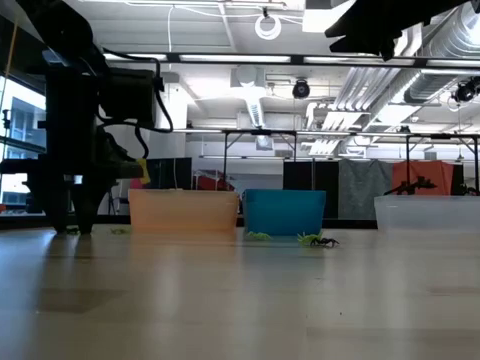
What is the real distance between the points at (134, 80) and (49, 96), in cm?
10.1
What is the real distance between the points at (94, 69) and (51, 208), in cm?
19.1
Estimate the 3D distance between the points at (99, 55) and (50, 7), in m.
0.08
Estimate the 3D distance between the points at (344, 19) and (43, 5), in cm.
39.0
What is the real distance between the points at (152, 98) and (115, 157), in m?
0.11
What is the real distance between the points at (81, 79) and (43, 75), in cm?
4.5
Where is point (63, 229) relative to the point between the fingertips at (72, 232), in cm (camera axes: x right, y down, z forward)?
-1.6, -0.3, 0.6
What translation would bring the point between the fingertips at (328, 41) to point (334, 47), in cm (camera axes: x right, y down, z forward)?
1.2, 0.2, 1.7
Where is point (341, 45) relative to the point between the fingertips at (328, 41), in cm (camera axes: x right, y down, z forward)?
2.3, 0.0, 1.5
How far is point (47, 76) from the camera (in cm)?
40.6
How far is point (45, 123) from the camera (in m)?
0.41
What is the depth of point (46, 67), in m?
0.41
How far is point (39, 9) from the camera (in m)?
0.40
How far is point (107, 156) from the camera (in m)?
0.46
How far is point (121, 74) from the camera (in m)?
0.44
